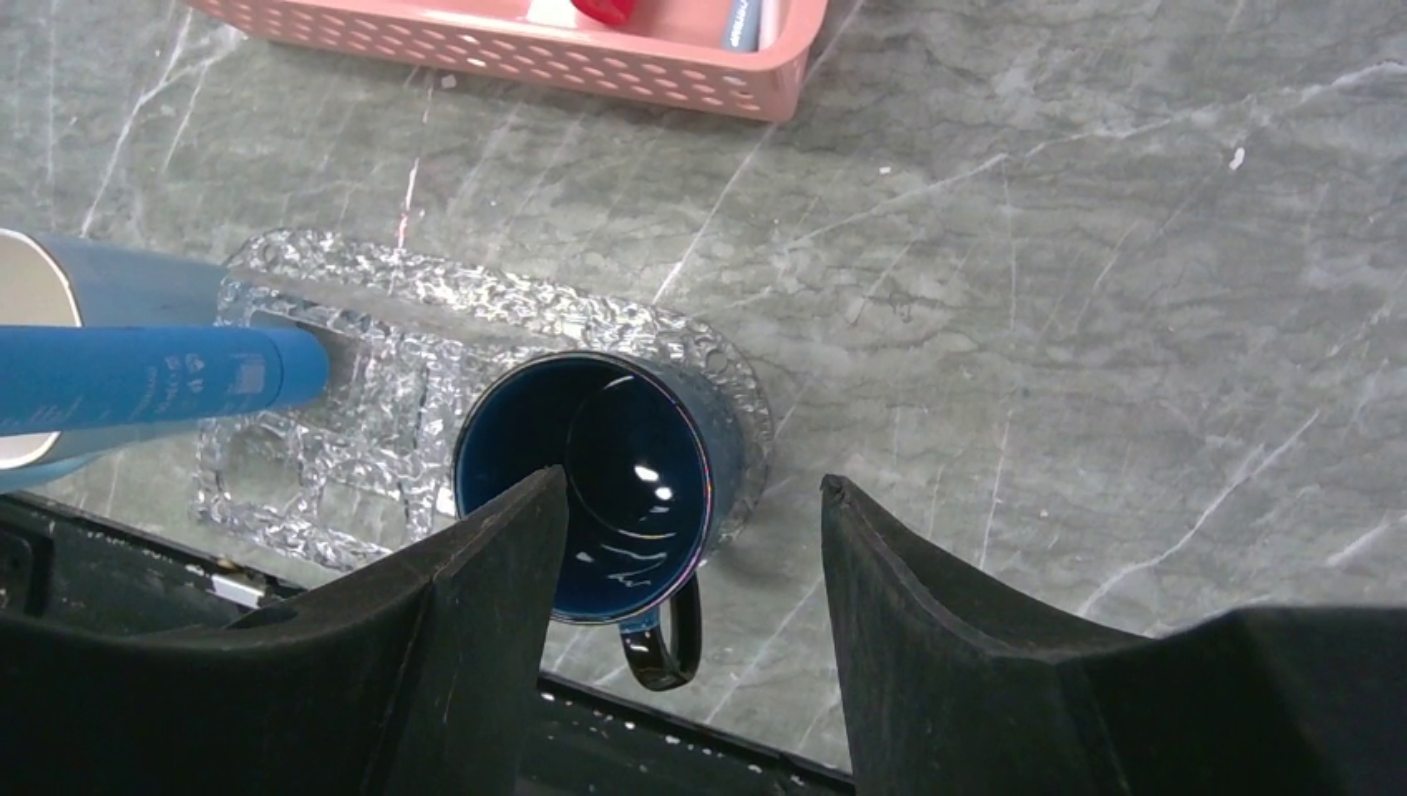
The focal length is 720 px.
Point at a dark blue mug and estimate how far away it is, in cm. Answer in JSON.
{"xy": [613, 415], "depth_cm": 30.3}
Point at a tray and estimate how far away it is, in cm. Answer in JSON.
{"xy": [324, 473], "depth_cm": 35.2}
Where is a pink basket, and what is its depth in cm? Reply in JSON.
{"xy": [657, 58], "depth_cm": 23.1}
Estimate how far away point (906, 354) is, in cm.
29.5
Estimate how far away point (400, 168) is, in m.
0.337
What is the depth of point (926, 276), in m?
0.292
